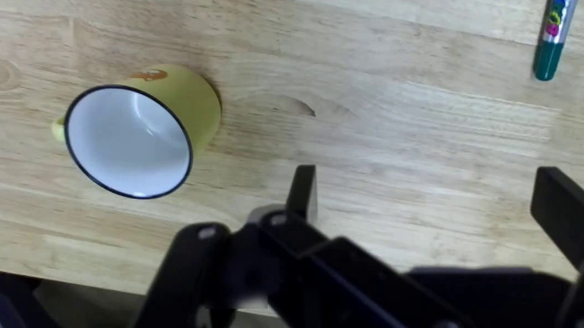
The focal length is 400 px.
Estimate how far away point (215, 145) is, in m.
0.400
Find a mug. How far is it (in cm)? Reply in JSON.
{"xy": [140, 123], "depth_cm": 35.3}
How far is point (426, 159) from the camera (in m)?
0.395
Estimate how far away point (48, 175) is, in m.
0.424
